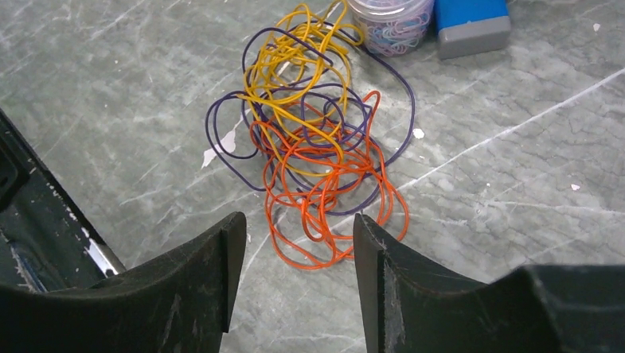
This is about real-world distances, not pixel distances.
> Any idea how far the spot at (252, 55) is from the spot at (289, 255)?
about 16.6 cm
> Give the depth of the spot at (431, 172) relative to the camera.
about 23.0 cm
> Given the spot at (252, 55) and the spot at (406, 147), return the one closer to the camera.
the spot at (406, 147)
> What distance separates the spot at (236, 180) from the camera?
about 26.7 cm
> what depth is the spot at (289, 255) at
about 24.3 cm
